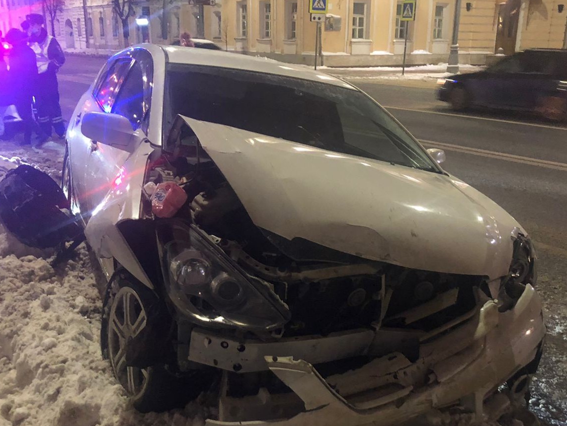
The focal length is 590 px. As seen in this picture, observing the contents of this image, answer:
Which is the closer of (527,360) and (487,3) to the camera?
(527,360)

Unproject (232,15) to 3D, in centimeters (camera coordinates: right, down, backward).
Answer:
(-318, -1230, -3797)

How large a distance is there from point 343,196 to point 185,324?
0.85m

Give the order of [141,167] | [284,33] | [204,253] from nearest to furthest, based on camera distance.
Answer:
1. [204,253]
2. [141,167]
3. [284,33]

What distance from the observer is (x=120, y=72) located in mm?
4831

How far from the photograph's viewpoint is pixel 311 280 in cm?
237

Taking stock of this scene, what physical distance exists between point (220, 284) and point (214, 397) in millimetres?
815

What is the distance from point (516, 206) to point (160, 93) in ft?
15.0

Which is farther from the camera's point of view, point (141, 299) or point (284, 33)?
point (284, 33)

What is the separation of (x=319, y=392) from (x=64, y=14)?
64371 mm

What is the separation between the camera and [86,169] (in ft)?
13.6

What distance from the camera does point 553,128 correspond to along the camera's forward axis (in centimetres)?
1260

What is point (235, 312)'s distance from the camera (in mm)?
2248

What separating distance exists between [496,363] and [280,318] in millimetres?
955

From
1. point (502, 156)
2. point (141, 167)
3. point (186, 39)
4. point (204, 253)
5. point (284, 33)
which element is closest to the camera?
point (204, 253)

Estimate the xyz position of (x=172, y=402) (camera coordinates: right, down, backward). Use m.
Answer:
(-0.50, 0.86, -2.65)

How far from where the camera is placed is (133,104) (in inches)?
157

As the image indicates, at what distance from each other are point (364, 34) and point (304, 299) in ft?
105

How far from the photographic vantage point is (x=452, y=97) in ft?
51.6

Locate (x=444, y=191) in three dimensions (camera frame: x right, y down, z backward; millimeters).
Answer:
(812, -106, -2998)

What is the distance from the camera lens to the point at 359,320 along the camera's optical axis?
2.49 metres

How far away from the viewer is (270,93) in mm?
3990

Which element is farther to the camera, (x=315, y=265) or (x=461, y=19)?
(x=461, y=19)
